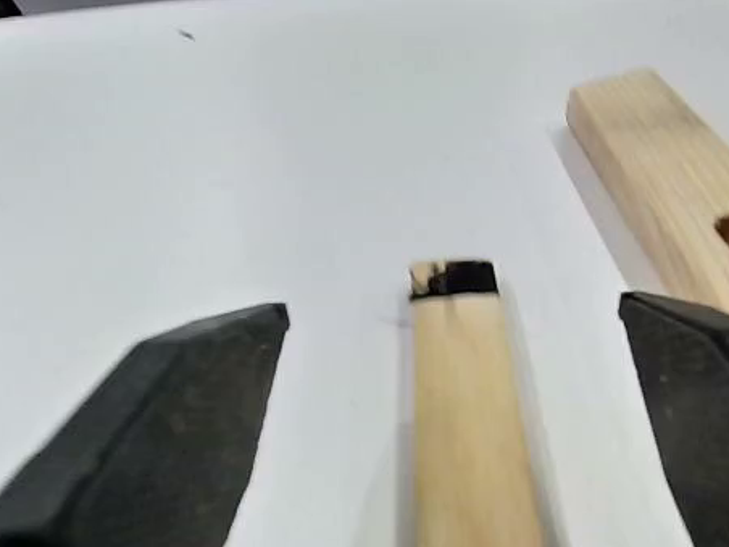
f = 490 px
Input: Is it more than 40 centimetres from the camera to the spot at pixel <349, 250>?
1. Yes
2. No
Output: 2. No
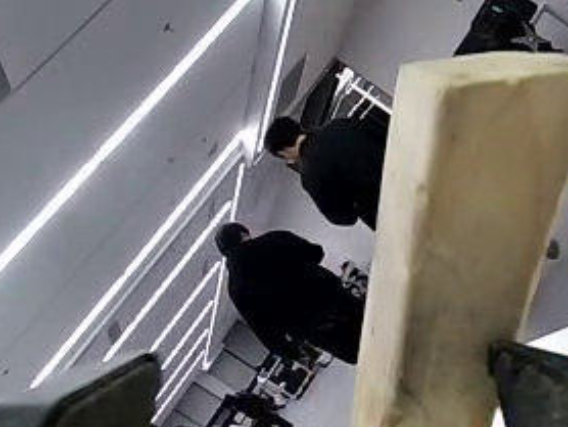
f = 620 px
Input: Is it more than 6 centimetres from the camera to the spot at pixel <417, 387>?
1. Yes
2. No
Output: 1. Yes
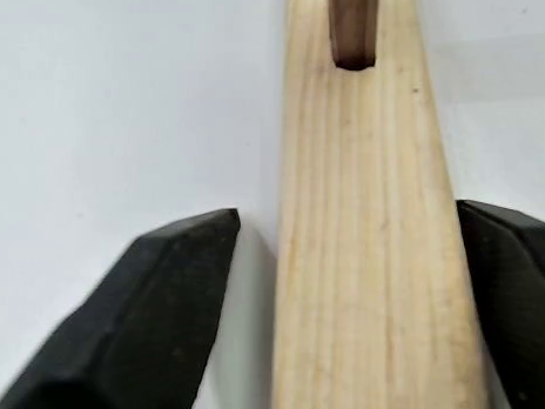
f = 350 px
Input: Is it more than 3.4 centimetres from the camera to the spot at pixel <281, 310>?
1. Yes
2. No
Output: 1. Yes
